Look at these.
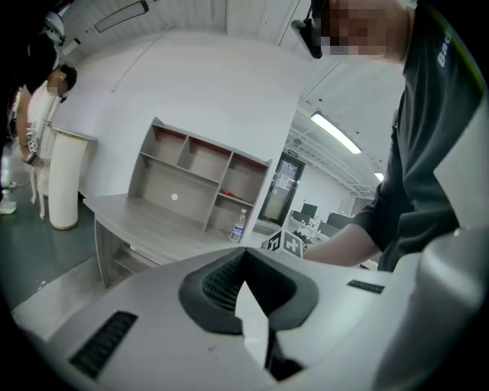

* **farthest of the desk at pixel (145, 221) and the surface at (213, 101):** the surface at (213, 101)
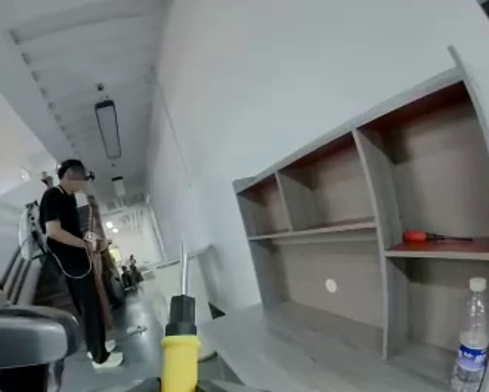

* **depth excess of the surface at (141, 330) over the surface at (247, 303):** 36.2cm
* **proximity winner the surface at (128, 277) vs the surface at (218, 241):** the surface at (218, 241)
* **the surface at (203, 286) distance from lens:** 135.0cm
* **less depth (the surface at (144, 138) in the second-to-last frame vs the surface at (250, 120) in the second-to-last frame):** the surface at (144, 138) in the second-to-last frame
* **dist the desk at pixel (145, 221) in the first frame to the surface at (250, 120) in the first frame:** 94.3cm
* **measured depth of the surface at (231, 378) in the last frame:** 77.3cm
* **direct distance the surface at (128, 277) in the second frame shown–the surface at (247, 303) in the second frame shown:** 325.0cm
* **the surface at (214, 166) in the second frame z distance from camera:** 142.3cm
